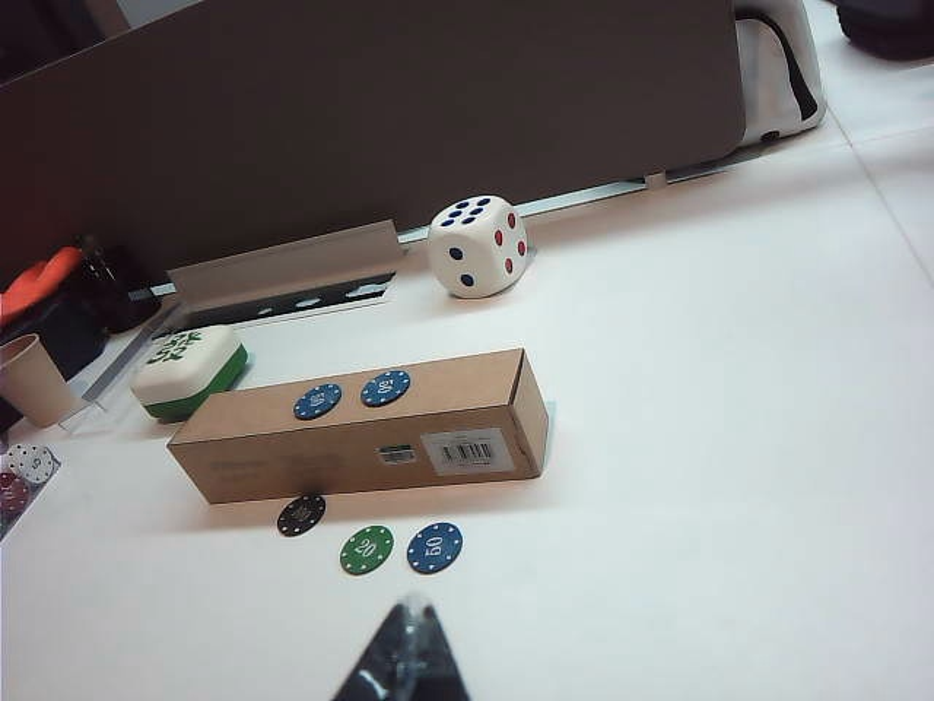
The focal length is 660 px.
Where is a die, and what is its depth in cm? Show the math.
Position in the image: (477, 244)
Endpoints: (477, 196), (477, 297)
Apparent size = 297 - 196 = 101 px
Actual size ≈ 10.8 cm
Distance = focal length · actual size / apparent size = 660 · 10.8 / 101 = 70.6 cm
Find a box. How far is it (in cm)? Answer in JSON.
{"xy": [469, 422], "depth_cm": 44.7}
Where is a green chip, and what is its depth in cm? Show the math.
Position in the image: (368, 548)
Endpoints: (344, 569), (389, 530)
Apparent size = √((389 - 344)² + (569 - 530)²) = 60 px
Actual size ≈ 3.9 cm
Distance = focal length · actual size / apparent size = 660 · 3.9 / 60 = 42.9 cm
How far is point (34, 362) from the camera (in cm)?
77.6
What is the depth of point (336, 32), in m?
0.737
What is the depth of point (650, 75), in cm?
70.7
